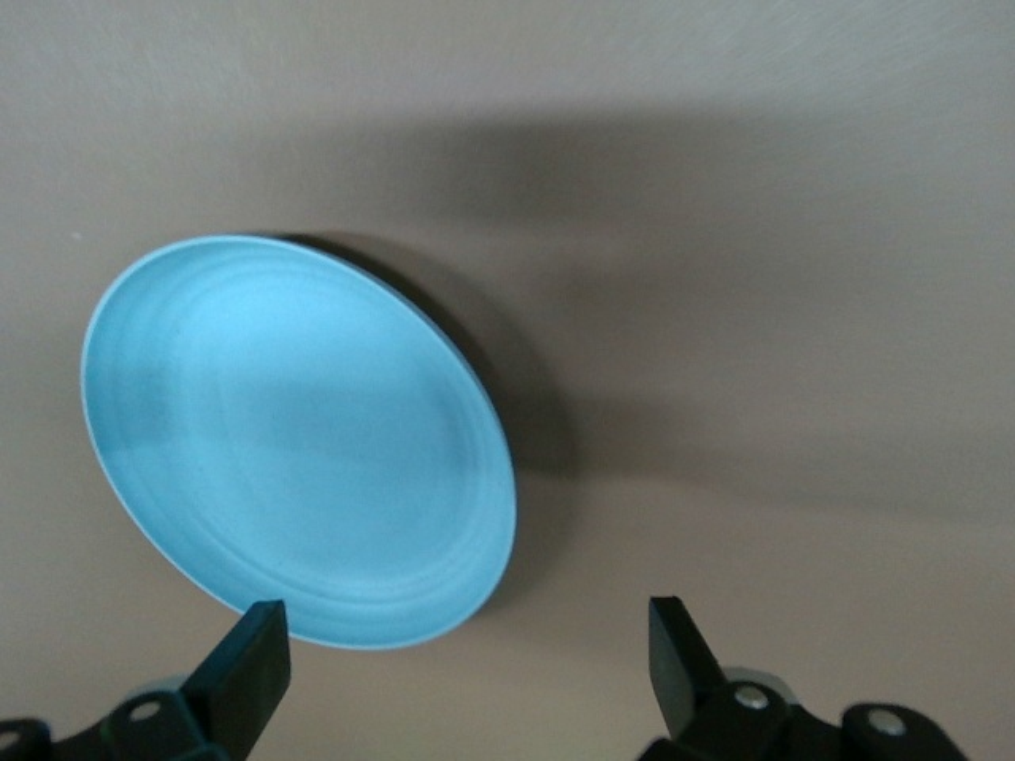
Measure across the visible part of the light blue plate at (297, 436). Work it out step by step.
Real span ≈ 20.2 cm
Edges: (124, 274), (477, 608)
Span in the image = √((477 − 124)² + (608 − 274)²) = 486 px
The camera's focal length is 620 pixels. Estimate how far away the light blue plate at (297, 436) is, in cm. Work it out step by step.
Depth = focal length × real span / span in the image = 620 × 20.2 / 486 = 25.8 cm
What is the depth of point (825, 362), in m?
0.214
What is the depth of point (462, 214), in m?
0.225
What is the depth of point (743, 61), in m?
0.184
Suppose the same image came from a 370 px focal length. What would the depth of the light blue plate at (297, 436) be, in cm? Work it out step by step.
Depth = focal length × real span / span in the image = 370 × 20.2 / 486 = 15.4 cm
